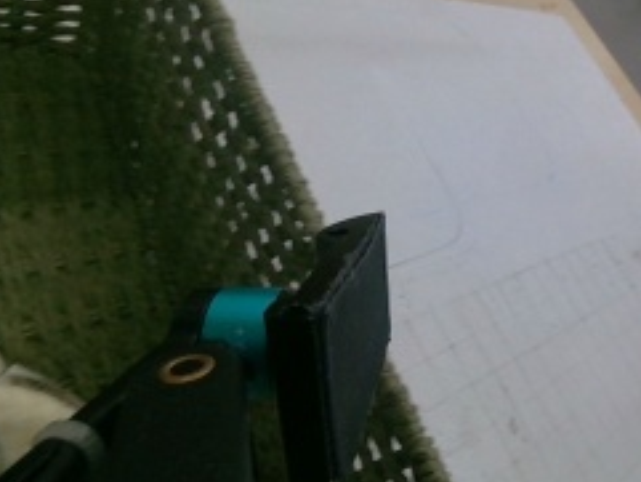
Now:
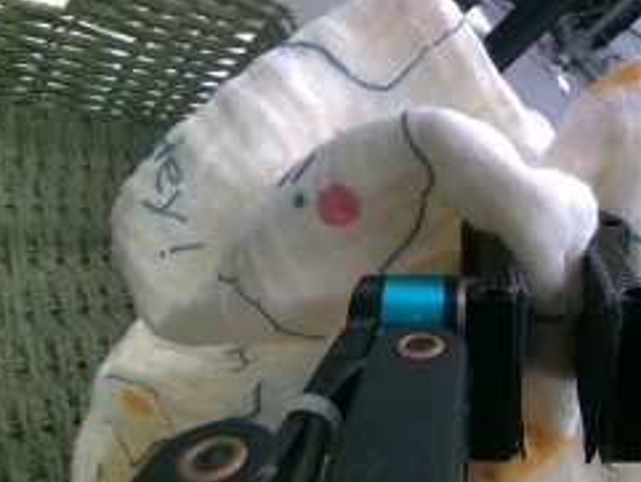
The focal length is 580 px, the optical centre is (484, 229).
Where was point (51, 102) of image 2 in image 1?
out of view
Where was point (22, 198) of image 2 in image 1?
out of view
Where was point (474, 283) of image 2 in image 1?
on the gripper
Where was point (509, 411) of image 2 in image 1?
on the gripper
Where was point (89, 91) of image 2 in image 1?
out of view
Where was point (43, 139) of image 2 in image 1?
out of view
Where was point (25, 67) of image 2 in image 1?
out of view
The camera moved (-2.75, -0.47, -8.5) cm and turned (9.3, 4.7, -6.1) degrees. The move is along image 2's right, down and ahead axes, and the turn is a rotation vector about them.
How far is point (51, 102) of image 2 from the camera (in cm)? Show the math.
In image 1: out of view, so can't triangulate
Depth by eye ≈ 29.8 cm
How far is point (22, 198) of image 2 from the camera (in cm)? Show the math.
In image 1: out of view, so can't triangulate
Depth by eye ≈ 26.6 cm
